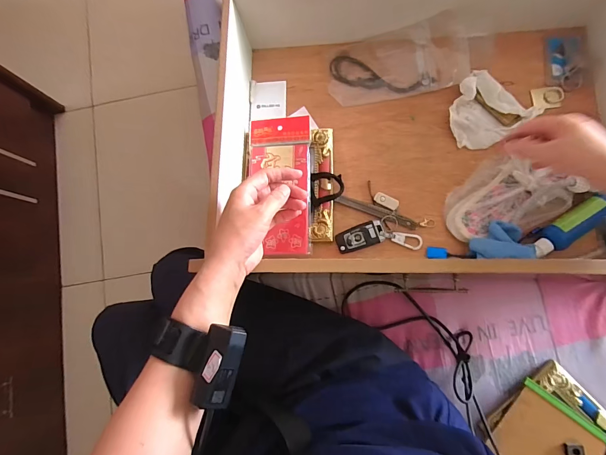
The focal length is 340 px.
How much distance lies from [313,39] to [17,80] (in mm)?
997

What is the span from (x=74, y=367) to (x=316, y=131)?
3.085 feet

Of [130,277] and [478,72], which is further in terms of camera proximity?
[130,277]

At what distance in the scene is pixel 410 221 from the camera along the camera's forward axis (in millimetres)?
501

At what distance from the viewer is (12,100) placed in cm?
102.1

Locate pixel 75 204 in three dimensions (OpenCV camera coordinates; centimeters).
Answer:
(-70.1, -7.0, 104.4)

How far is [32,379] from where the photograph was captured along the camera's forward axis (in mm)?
823

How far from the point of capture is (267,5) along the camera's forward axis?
526mm

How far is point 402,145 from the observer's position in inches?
21.08

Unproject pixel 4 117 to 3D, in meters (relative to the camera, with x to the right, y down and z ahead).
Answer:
(-0.882, -0.324, 1.003)

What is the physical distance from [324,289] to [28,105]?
112.7cm

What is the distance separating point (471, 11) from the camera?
0.528 m

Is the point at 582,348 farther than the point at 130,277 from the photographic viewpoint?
No

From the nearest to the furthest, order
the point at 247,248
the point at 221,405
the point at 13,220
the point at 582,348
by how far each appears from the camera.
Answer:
the point at 221,405
the point at 247,248
the point at 582,348
the point at 13,220

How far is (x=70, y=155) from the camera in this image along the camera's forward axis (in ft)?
3.556

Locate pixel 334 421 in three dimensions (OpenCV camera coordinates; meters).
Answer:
(0.033, 0.202, 0.354)

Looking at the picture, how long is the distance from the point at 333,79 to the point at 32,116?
1.024 m

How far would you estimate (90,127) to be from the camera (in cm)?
110.2

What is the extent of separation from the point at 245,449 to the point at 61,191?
105.3 cm

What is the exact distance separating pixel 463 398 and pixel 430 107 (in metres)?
0.426

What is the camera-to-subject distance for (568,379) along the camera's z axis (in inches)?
18.58

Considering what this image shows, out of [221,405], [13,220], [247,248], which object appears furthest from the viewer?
[13,220]
